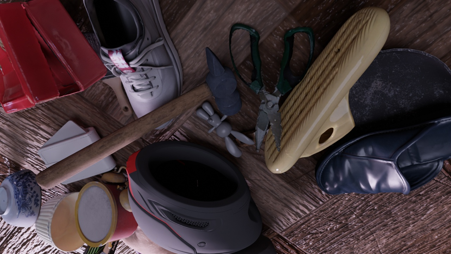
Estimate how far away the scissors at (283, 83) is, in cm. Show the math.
Edges: (257, 31), (257, 151)
Physical size across the line of sight ~ 17.2 cm
Size in the image = 151 - 31 = 120 px
Focal length ~ 320 px
Distance from the camera = focal length * physical size / size in the image = 320 * 17.2 / 120 = 45.9 cm
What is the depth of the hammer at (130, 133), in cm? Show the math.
Edges: (43, 187), (218, 58)
Physical size across the line of sight ~ 32.0 cm
Size in the image = sqrt((218 - 43)**2 + (187 - 58)**2) = 217 px
Distance from the camera = focal length * physical size / size in the image = 320 * 32.0 / 217 = 47.2 cm
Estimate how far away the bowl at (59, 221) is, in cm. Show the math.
Edges: (66, 193), (66, 251)
Physical size across the line of sight ~ 11.7 cm
Size in the image = 251 - 193 = 58 px
Distance from the camera = focal length * physical size / size in the image = 320 * 11.7 / 58 = 64.6 cm
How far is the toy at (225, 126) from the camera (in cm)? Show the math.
Edges: (196, 111), (241, 154)
Physical size across the line of sight ~ 10.7 cm
Size in the image = sqrt((241 - 196)**2 + (154 - 111)**2) = 62 px
Distance from the camera = focal length * physical size / size in the image = 320 * 10.7 / 62 = 55.2 cm
